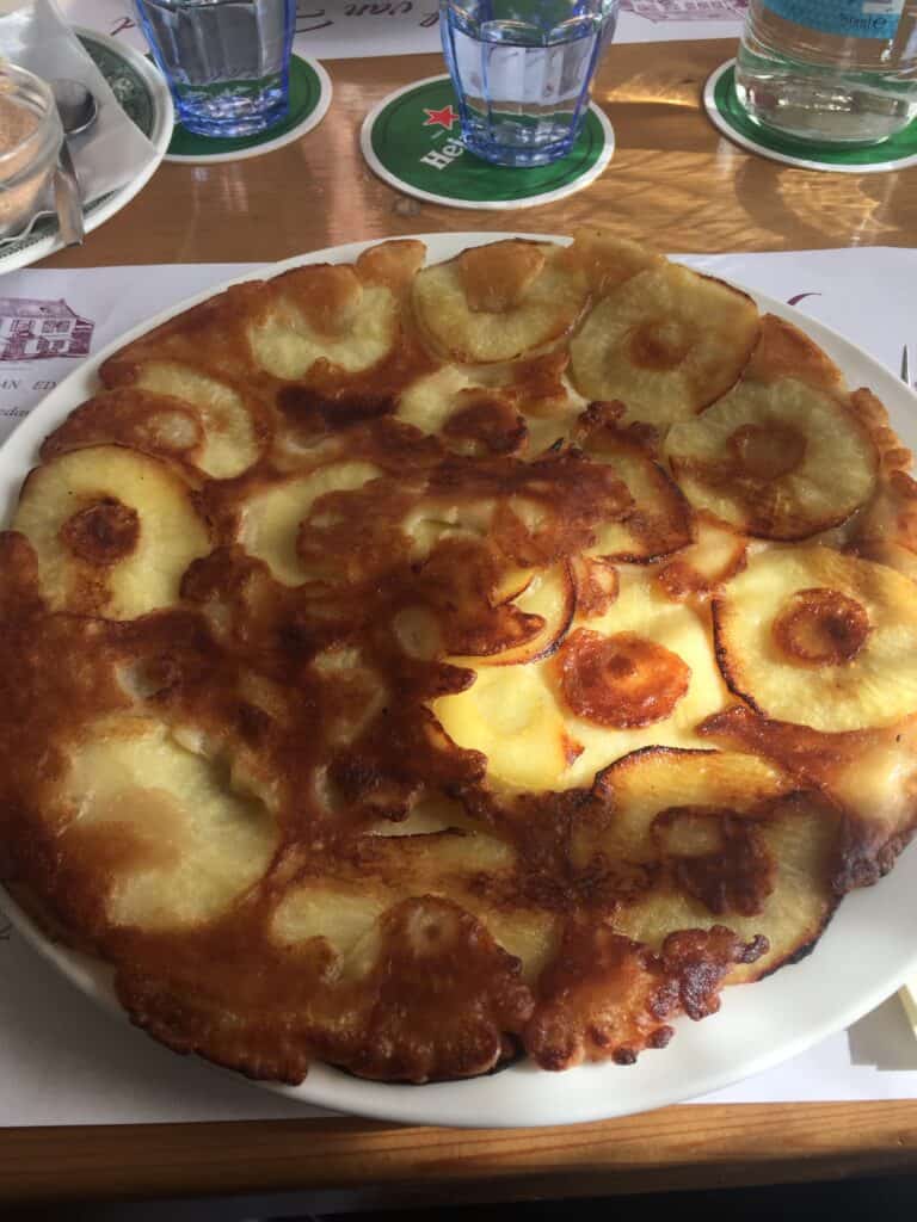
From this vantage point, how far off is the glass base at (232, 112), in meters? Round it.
0.72 m
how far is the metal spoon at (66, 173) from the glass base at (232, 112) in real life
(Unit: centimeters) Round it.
10 cm
